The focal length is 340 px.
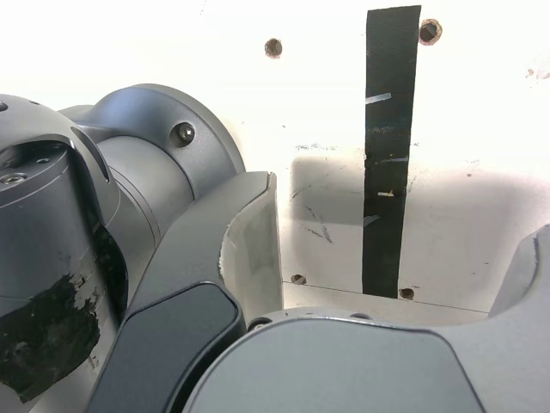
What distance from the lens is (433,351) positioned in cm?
5.3

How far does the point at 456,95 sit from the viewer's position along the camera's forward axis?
5.47 inches

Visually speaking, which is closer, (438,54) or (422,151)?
(438,54)

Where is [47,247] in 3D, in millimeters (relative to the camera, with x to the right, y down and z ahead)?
(-66, 12, 98)

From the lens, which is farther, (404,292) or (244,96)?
(404,292)

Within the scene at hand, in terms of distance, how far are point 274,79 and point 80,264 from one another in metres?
0.114

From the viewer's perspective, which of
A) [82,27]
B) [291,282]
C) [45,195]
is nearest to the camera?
[45,195]

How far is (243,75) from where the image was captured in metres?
0.164

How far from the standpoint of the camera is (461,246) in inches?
6.73

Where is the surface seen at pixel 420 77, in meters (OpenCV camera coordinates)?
(0.062, -0.054, 0.140)

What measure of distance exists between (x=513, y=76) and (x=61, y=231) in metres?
0.171

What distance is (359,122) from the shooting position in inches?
6.18

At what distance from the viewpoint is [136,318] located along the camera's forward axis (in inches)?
2.73

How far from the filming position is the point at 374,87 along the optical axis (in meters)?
0.147

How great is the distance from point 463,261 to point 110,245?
0.169 metres

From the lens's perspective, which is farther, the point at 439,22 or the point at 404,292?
the point at 404,292

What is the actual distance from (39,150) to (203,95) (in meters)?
0.092

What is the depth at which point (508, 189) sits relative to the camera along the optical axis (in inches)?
5.92

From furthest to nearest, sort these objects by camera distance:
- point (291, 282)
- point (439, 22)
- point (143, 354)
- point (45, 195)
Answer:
1. point (291, 282)
2. point (439, 22)
3. point (45, 195)
4. point (143, 354)

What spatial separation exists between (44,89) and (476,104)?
0.240 meters

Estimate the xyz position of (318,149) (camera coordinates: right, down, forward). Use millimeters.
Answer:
(23, -29, 170)

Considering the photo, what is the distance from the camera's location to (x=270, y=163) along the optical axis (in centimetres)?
18.3

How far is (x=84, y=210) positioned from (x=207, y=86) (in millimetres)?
93
